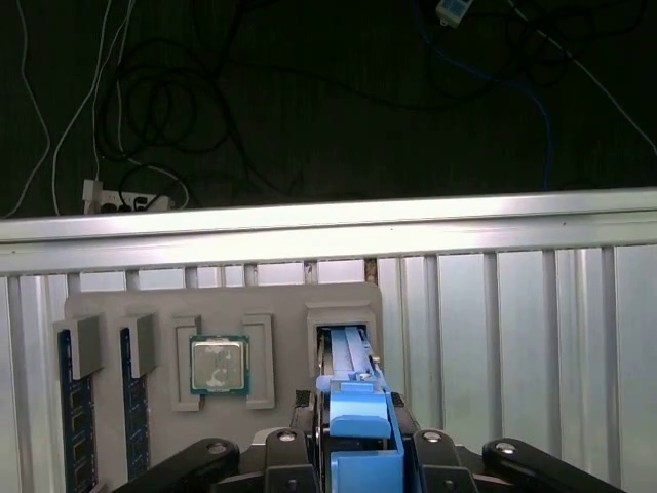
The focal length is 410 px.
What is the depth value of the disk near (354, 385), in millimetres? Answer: That's 140 mm.
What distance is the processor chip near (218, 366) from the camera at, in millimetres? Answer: It's 251 mm away.
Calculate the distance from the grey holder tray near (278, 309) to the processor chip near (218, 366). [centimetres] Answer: I'd say 5.1 cm.
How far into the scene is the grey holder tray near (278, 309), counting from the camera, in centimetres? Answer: Roughly 26.3 cm from the viewpoint.
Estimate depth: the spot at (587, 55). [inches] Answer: The camera is 43.3 in from the spot at (587, 55).
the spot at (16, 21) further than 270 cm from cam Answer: no
